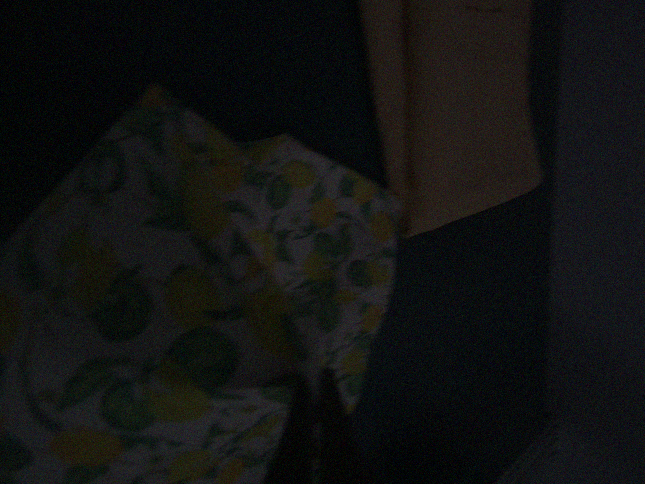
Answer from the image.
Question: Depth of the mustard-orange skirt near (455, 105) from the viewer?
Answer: Approx. 0.236 metres

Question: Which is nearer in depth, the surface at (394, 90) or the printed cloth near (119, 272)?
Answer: The printed cloth near (119, 272)

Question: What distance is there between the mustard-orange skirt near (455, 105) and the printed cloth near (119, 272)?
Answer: Approx. 0.264 metres

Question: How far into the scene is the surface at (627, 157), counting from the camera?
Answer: Approx. 0.358 metres

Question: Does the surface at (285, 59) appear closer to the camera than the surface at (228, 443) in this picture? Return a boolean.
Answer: False

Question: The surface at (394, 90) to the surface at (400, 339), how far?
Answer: Approx. 0.215 metres

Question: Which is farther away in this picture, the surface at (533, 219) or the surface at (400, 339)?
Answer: The surface at (533, 219)

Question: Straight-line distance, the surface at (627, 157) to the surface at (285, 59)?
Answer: Approx. 0.451 metres

